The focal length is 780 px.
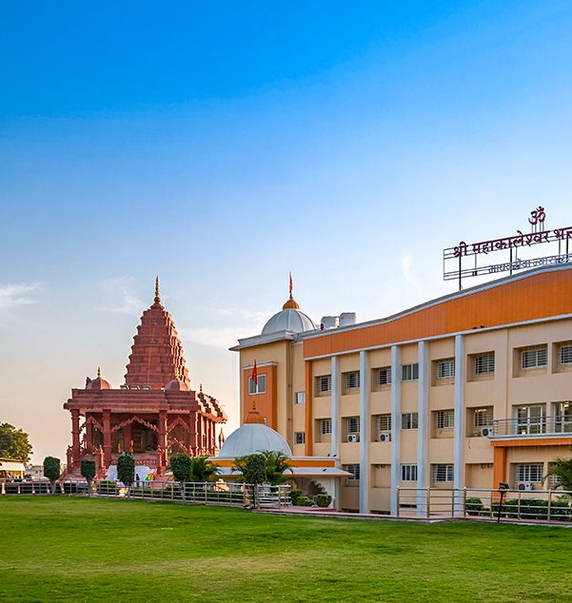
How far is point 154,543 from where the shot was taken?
61.4 feet

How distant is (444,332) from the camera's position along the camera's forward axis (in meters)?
41.1

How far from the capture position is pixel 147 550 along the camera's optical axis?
17305mm

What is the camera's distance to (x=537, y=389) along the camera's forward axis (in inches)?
1435

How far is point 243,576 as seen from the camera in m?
13.3

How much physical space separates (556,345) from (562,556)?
21.8 m

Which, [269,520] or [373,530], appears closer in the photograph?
[373,530]

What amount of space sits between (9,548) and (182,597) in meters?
7.87

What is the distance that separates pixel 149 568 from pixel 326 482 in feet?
104

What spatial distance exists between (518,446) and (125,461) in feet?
78.1

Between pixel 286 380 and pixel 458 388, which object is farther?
pixel 286 380

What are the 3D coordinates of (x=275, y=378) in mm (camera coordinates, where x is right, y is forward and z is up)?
(-719, 52884, -5242)

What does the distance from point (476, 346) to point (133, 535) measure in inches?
937

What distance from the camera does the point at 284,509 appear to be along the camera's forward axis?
103 ft

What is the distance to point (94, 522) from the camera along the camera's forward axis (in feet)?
81.6

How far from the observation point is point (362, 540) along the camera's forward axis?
62.4 feet

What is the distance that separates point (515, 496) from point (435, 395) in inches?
340

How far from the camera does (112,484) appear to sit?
48593mm

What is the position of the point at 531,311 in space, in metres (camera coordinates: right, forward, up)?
(11.47, 36.74, -0.49)

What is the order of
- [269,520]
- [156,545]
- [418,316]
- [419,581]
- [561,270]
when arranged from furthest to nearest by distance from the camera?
[418,316], [561,270], [269,520], [156,545], [419,581]

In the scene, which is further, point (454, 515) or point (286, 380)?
point (286, 380)

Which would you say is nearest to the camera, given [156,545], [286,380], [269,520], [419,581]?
[419,581]

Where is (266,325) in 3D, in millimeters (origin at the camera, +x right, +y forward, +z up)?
(-1384, 56207, -1778)
